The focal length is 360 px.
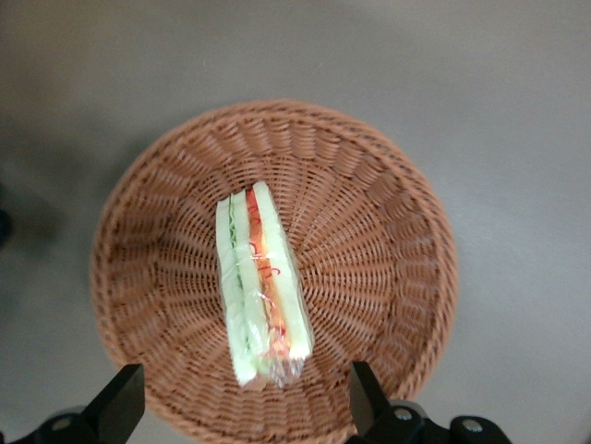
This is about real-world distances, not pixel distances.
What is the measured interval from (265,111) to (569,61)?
279 mm

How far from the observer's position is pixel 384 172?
28.7 cm

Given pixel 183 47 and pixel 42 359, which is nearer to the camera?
pixel 183 47

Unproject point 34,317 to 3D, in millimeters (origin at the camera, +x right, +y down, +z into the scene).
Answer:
(-254, 88, 343)

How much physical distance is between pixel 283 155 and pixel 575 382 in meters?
0.36

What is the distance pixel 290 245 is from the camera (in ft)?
1.02

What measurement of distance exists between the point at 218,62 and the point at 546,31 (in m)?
0.29

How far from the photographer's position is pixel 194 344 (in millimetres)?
336

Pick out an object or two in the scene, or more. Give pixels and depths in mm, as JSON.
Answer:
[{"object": "basket", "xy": [379, 250], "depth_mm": 326}, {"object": "sandwich", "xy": [260, 281], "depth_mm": 243}]

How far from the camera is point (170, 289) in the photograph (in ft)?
1.08

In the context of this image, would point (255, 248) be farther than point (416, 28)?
No

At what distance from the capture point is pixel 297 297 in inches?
9.45

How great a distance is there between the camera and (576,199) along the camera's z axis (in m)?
0.33

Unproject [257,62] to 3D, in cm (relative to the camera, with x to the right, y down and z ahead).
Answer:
(-3.7, -14.7, 32.0)

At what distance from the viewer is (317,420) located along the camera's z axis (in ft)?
1.03

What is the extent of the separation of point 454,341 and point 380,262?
11.1 cm

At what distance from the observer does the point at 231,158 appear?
0.31m

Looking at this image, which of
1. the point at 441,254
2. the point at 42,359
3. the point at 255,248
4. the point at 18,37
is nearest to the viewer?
the point at 255,248
